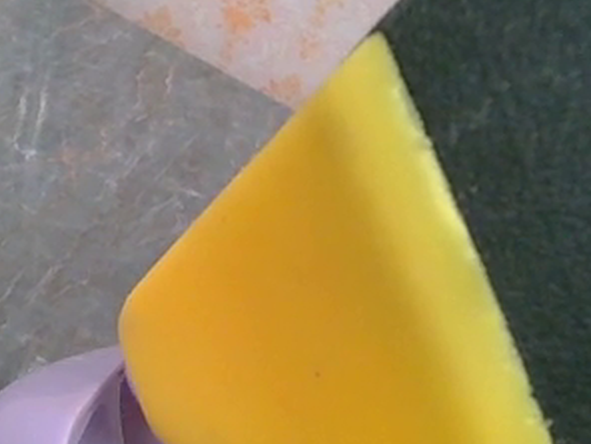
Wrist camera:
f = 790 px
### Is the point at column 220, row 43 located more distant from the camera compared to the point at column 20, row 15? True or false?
True.

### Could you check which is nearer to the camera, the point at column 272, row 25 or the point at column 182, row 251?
The point at column 182, row 251.

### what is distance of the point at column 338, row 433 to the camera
0.060 metres.

